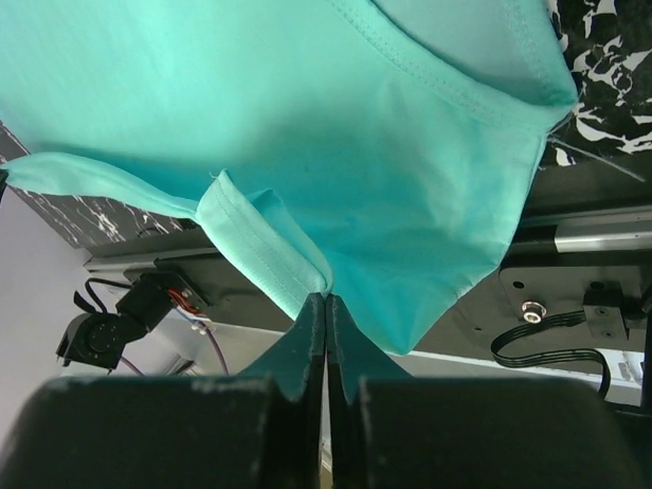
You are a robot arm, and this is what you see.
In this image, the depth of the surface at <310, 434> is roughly 5.3cm.
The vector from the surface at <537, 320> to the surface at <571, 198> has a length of 9.0cm.
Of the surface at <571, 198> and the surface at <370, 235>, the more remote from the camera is the surface at <370, 235>.
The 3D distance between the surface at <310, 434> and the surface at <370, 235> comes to 21.7cm.
